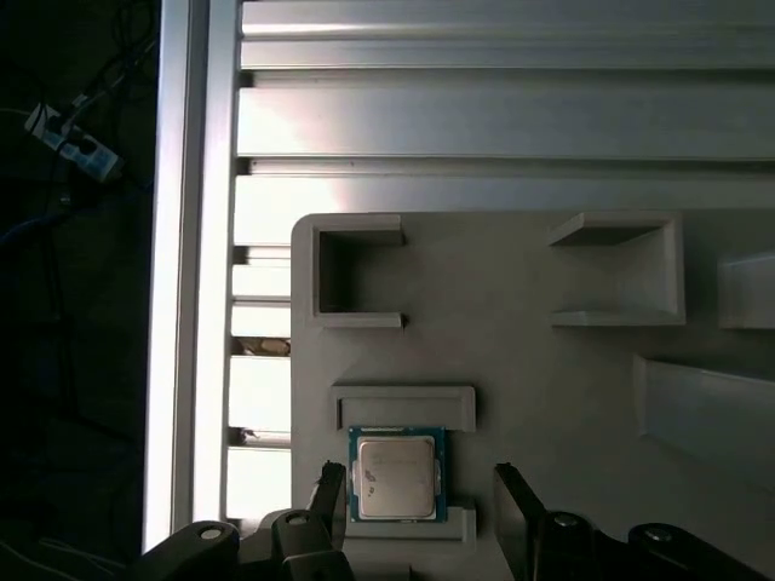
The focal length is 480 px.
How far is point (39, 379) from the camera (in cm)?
107.5
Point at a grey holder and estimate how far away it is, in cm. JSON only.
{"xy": [631, 251], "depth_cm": 18.2}
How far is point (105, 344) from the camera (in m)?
1.068
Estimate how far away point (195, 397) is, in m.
0.212
